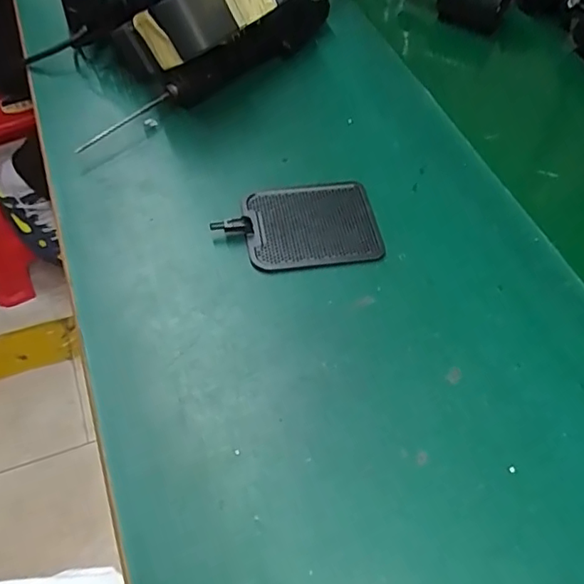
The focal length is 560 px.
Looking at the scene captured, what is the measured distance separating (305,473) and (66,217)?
261 millimetres

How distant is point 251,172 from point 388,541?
29.9cm

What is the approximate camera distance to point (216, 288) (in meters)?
0.390

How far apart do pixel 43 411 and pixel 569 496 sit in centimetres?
104.3

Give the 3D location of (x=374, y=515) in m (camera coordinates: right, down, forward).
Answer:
(0.046, 0.123, 0.307)

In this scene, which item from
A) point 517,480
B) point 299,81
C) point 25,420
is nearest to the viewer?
point 517,480

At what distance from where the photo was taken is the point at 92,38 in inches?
20.23

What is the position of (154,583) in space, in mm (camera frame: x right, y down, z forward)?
(-69, 146, 281)

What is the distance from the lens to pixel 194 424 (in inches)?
13.05

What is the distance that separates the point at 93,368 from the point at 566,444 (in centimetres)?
29.1

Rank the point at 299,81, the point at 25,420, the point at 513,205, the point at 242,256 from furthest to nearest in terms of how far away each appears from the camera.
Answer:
the point at 25,420 → the point at 299,81 → the point at 513,205 → the point at 242,256

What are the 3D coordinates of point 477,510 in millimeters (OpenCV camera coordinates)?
(103, 122, 312)

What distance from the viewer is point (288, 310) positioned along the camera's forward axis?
38.1cm

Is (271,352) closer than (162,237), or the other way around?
(271,352)

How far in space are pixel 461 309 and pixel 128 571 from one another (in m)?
0.262

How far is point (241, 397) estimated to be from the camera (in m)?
0.343

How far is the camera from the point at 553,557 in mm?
299

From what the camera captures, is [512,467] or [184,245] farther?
[184,245]

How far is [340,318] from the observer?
14.84 inches

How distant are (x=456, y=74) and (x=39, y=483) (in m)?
0.987

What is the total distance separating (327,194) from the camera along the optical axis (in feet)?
1.459

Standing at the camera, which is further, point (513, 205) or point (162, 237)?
point (513, 205)

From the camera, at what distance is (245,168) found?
0.468 metres
